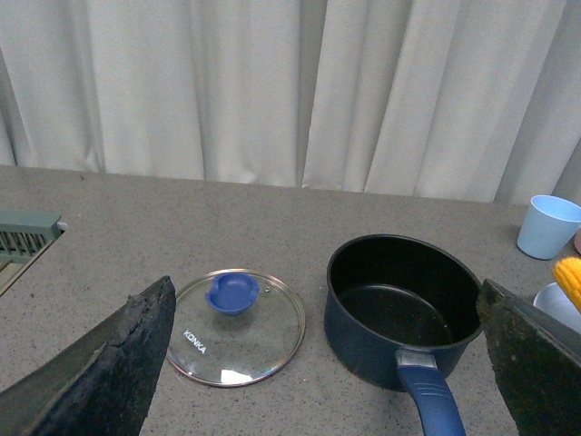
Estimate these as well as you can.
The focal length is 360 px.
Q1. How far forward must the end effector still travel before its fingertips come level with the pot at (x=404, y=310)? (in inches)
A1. ~10.5 in

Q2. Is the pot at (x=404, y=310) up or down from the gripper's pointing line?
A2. down

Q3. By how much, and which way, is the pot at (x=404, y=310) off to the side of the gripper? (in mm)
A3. 136 mm right

